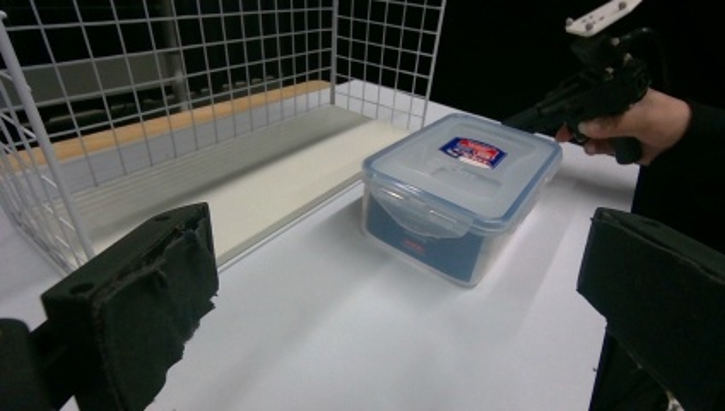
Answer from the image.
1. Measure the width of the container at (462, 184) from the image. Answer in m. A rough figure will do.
About 0.13 meters across.
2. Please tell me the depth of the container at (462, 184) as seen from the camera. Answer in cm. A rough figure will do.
It's 30 centimeters away.
